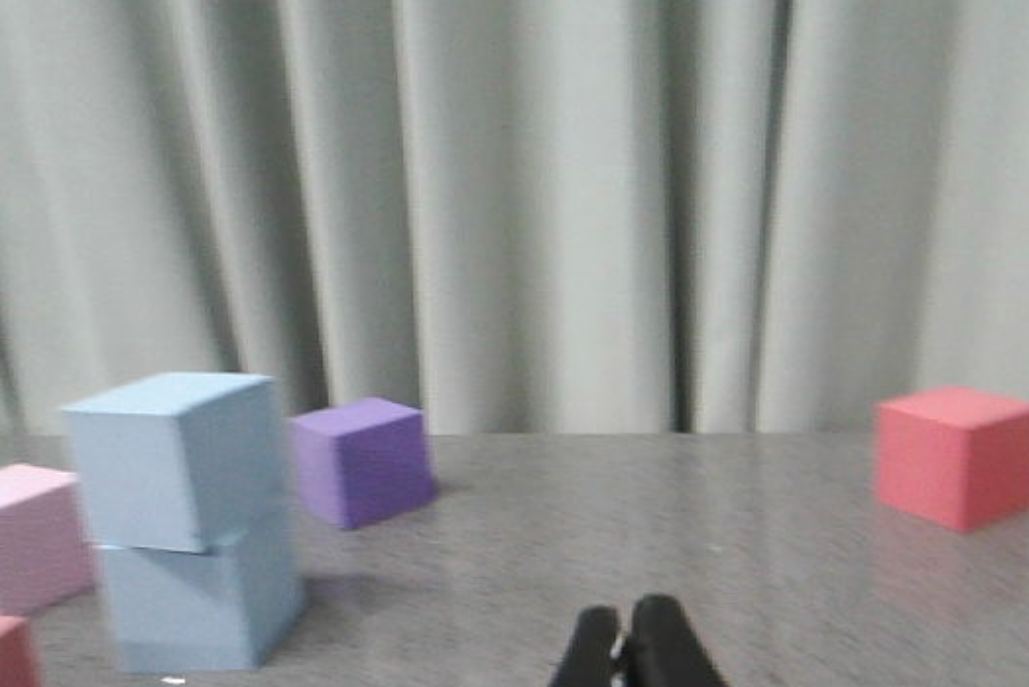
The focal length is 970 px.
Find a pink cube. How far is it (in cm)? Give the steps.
Location: (44, 556)
Edges: (45, 469), (45, 605)
Apparent span = 605 - 469 = 136 px
Physical span ≈ 7.1 cm
Distance from the camera = focal length × physical span / apparent span = 970 × 7.1 / 136 = 50.6 cm
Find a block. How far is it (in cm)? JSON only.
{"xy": [957, 447], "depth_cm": 50.9}
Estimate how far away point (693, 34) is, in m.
0.670
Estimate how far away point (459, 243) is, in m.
0.717
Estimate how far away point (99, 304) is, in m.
0.775
